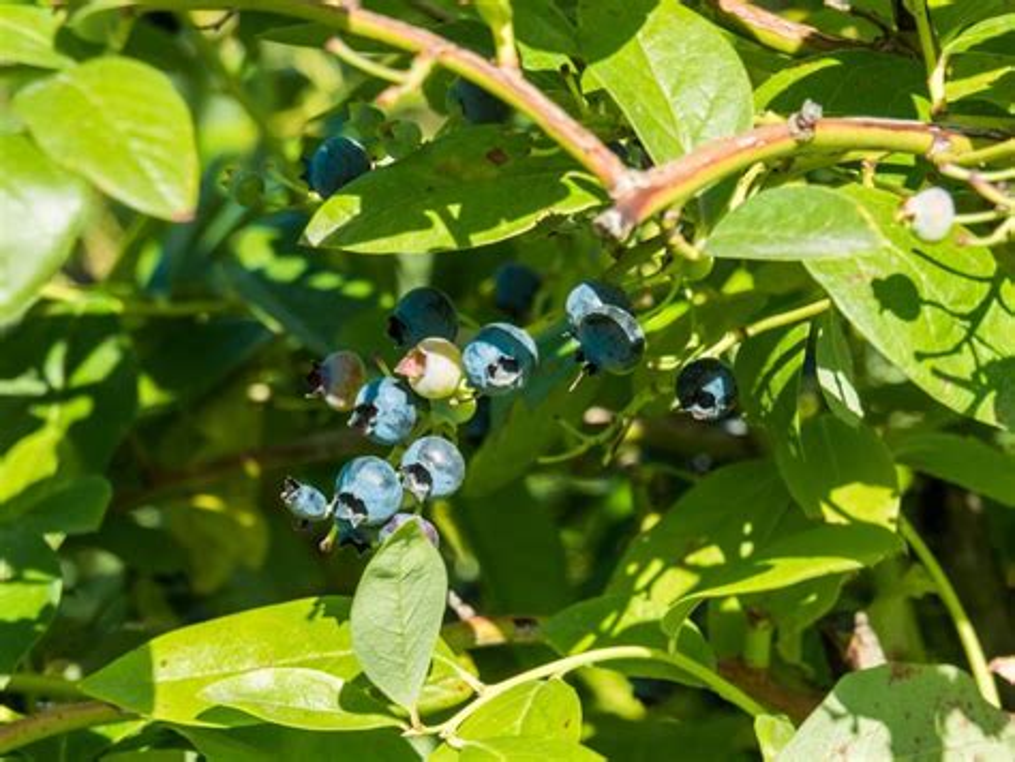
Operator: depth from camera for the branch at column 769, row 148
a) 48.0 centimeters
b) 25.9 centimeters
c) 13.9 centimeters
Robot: a
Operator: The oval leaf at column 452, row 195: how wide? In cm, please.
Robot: 1.9 centimeters
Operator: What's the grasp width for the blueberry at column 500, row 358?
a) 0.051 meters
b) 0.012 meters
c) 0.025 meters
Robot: b
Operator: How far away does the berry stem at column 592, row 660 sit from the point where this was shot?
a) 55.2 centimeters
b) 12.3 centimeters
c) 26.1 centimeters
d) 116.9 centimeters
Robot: a
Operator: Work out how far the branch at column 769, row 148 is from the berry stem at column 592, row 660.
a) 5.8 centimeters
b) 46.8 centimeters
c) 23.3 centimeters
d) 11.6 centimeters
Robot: d
